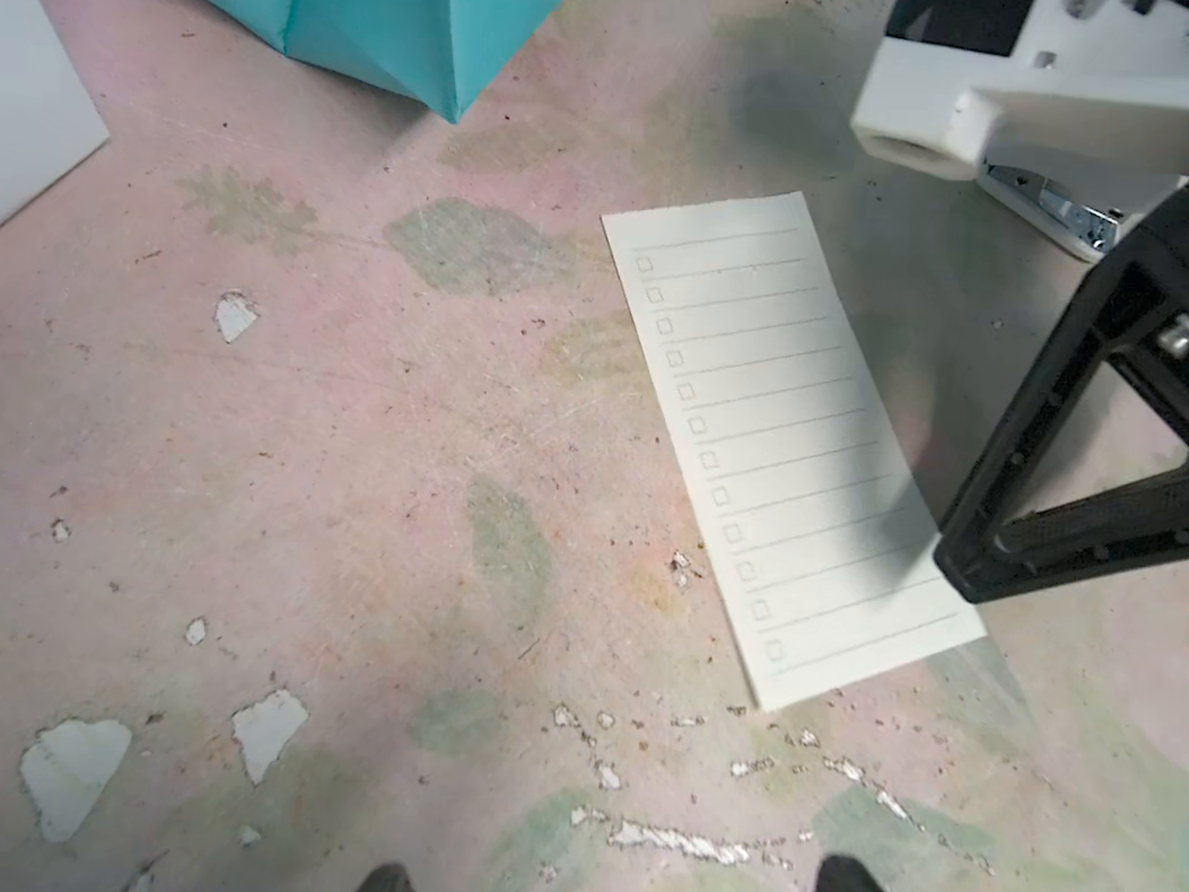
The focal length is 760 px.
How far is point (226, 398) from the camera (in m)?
0.18
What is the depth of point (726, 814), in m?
0.17
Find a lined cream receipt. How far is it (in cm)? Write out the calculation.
Pixel: (814, 519)
Edge pixels: (707, 204), (873, 674)
Apparent size = √((873 − 707)² + (674 − 204)²) = 498 px
Real size ≈ 13.8 cm
Depth = focal length × real size / apparent size = 760 × 13.8 / 498 = 21.1 cm
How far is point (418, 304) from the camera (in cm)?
20.1
